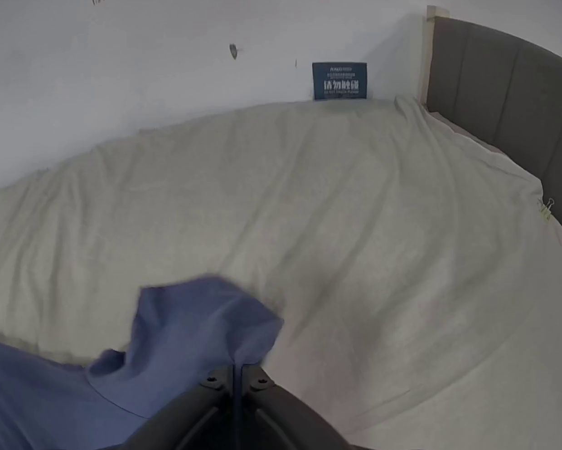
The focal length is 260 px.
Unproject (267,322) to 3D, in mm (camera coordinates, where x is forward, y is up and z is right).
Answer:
(233, -92, -11)

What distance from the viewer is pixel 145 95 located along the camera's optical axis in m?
0.661

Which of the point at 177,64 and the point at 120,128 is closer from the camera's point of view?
the point at 177,64

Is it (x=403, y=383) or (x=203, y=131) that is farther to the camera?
(x=203, y=131)

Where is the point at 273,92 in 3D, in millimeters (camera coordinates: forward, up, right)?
(736, 408, -9)

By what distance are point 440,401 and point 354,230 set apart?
221 mm

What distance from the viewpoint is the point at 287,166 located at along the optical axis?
1.455ft

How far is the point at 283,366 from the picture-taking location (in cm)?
21.1

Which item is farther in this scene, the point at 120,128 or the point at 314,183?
the point at 120,128

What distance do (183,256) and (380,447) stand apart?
0.306 meters

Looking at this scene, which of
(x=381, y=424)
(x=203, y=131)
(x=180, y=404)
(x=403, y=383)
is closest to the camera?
(x=180, y=404)

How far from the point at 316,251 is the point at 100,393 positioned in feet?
0.934

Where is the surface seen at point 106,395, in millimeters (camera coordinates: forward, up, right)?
(169, -162, -163)

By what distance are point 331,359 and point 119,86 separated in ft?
2.853

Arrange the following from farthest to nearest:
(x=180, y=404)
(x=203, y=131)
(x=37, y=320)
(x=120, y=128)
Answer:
(x=120, y=128) > (x=203, y=131) > (x=37, y=320) > (x=180, y=404)

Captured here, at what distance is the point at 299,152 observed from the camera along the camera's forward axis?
0.477 meters

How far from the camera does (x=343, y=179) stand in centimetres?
40.5

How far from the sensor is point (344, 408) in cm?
18.3

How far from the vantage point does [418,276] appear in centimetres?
26.6

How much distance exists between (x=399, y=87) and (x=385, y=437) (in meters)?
0.931

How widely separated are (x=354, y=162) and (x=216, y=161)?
254 millimetres

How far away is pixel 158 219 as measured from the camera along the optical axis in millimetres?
367

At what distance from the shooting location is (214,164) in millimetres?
471
